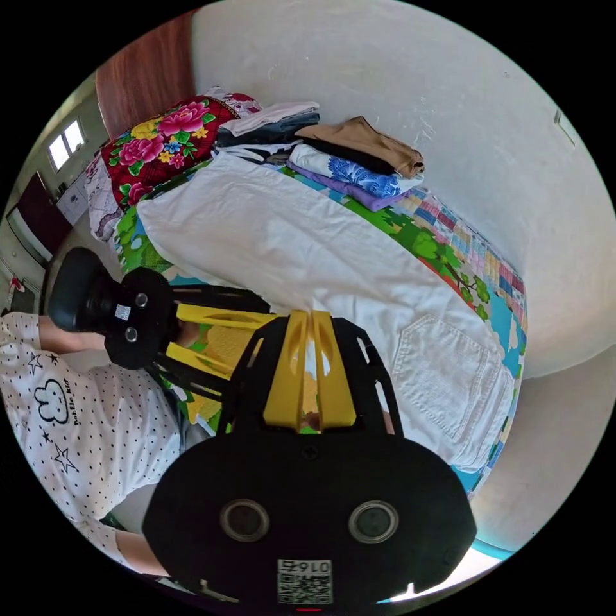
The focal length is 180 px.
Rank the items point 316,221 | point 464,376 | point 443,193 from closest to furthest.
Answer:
point 464,376
point 316,221
point 443,193

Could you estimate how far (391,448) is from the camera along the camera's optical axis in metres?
0.04

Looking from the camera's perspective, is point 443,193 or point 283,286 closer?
point 283,286

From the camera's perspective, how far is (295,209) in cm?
51.0

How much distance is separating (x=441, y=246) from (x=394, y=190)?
0.897 ft

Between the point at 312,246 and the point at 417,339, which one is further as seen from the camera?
the point at 312,246

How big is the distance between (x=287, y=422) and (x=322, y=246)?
44.9 cm

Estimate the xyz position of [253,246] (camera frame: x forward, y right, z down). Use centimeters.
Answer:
(44.3, -15.3, -18.3)

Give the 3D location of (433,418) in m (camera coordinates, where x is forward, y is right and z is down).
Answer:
(0.298, 0.261, 0.217)

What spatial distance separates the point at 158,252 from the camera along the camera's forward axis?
0.45 m

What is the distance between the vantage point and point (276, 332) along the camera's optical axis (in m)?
0.10

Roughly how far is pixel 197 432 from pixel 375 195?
1007 mm

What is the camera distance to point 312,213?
0.51 m

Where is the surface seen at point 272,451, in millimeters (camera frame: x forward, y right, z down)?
(45, -12, 41)

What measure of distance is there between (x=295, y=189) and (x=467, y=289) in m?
0.70

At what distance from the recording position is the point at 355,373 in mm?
76

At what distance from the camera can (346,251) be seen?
0.45 meters

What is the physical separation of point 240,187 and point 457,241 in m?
0.92

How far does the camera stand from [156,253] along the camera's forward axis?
0.44 m

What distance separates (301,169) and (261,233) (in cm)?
43.7

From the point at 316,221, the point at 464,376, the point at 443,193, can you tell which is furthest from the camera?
the point at 443,193

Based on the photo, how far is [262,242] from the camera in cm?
44.9
